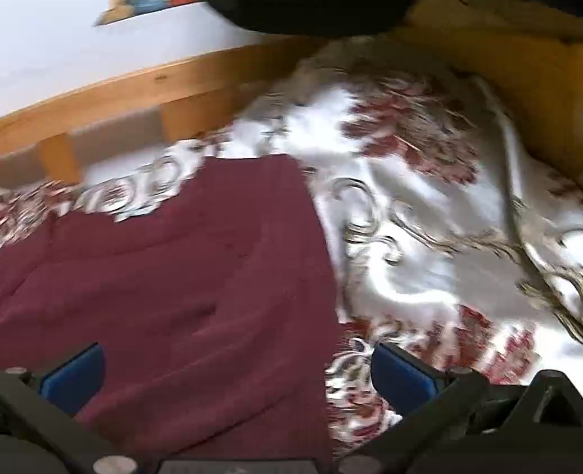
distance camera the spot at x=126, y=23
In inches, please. Around 21.3 inches.
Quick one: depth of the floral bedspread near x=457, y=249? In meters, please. Around 0.318 meters.
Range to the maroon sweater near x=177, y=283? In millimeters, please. Around 354 millimeters.
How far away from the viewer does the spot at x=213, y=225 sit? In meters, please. Around 0.393 meters.
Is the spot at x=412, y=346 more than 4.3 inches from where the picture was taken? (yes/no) Yes.
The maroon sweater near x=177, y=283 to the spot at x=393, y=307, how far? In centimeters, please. Around 18.4 centimeters.
